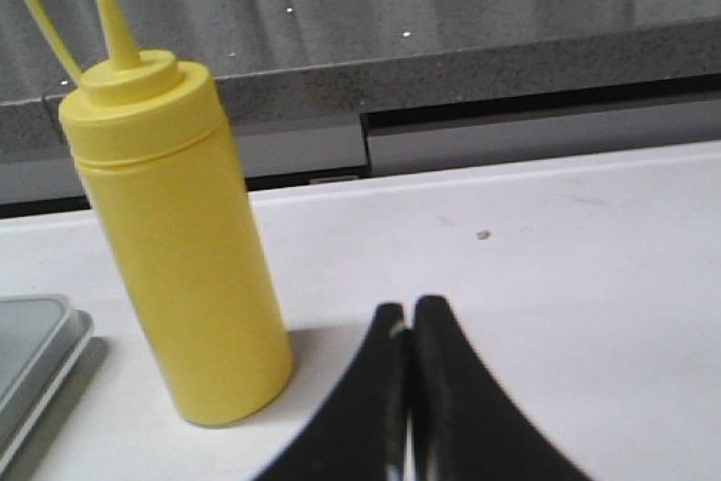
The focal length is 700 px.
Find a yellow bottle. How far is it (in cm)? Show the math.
Pixel: (144, 120)
Edge pixels: (89, 197), (231, 140)
Size in the image = √((231 - 89)² + (197 - 140)²) = 153 px
Real size ≈ 6.0 cm
Distance = focal length · real size / size in the image = 700 · 6.0 / 153 = 27.5 cm
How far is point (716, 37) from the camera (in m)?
0.473
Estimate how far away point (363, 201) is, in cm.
50.9
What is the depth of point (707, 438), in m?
0.296
